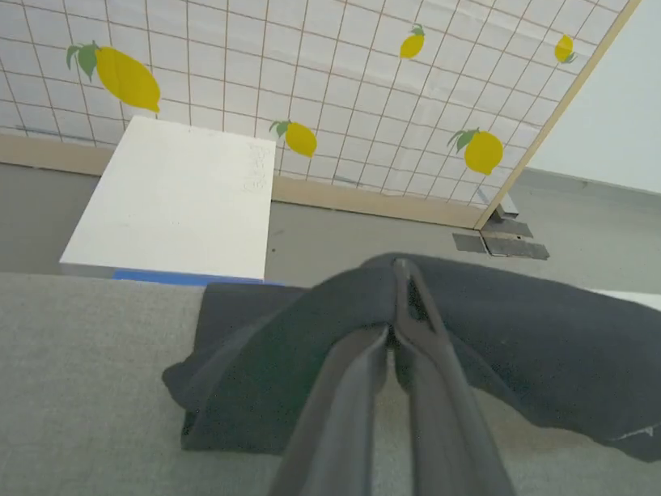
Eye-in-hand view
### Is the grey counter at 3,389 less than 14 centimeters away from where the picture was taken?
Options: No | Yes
No

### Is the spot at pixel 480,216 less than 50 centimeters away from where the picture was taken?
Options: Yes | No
No

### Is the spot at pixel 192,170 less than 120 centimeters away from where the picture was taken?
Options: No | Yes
Yes

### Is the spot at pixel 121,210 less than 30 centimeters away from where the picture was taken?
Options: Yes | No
No

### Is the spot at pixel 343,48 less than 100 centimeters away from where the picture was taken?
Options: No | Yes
Yes

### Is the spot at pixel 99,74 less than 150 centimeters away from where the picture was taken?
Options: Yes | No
Yes

